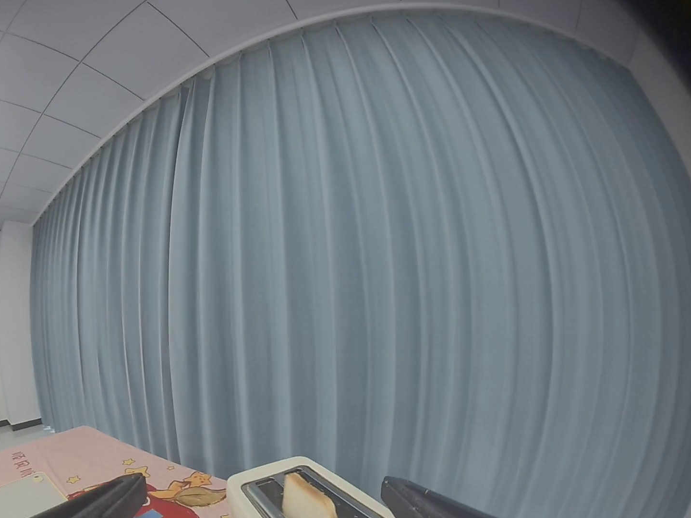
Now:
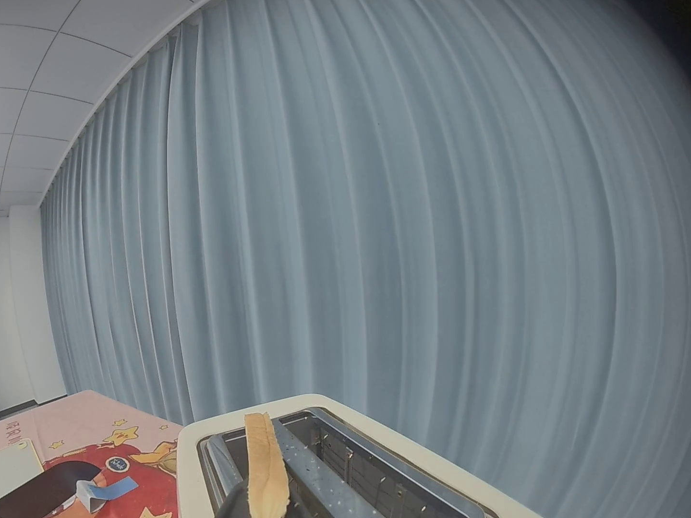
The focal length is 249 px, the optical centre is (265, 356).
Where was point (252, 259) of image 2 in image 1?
[243, 320]
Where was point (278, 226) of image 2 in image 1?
[267, 293]
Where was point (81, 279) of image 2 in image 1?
[71, 308]
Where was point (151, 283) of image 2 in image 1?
[145, 327]
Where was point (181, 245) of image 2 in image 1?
[178, 296]
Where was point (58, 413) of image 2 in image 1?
[63, 448]
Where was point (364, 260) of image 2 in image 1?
[338, 331]
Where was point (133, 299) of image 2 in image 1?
[125, 338]
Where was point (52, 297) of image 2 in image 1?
[36, 320]
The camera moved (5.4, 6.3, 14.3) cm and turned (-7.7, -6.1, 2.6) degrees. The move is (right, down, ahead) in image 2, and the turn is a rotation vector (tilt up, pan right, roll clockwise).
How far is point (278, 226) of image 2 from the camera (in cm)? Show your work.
In image 1: (267, 293)
Lens distortion: too large to triangulate
Depth ≈ 80.1 cm
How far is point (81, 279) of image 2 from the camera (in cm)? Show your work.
In image 1: (71, 308)
Lens distortion: too large to triangulate
Depth ≈ 177.8 cm
